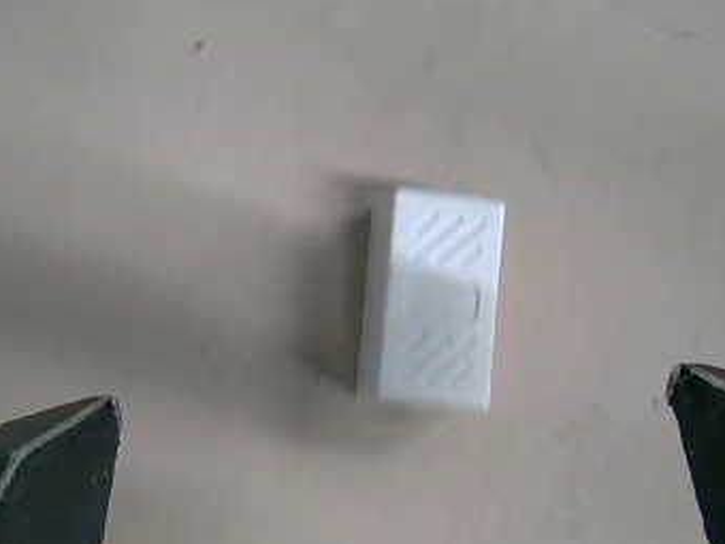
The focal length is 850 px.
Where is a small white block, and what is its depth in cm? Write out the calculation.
Position in the image: (436, 240)
Edges: (422, 402), (440, 193)
Size in the image = √((440 − 422)² + (402 − 193)²) = 210 px
Physical size ≈ 3.5 cm
Distance from the camera = focal length × physical size / size in the image = 850 × 3.5 / 210 = 14.2 cm
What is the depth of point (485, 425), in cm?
15.1
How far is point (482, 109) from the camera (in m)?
0.155
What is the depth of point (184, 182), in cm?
14.7
